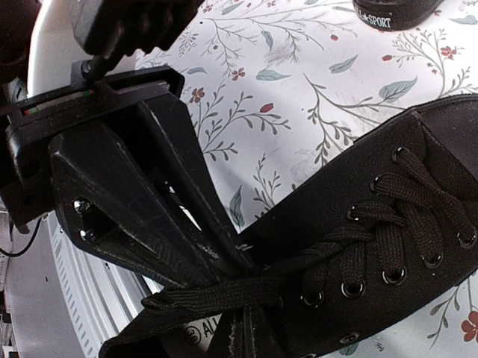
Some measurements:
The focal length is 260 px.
### In the photo, which way is toward the floral cloth at (291, 78) for the gripper, vertically speaking?
Up.

### Down or up — which way should the gripper shift in the frame to approach the shoe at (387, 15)?
Up.

### Could you check if the floral cloth at (291, 78) is to the left or right of the shoe in this image?
Left.

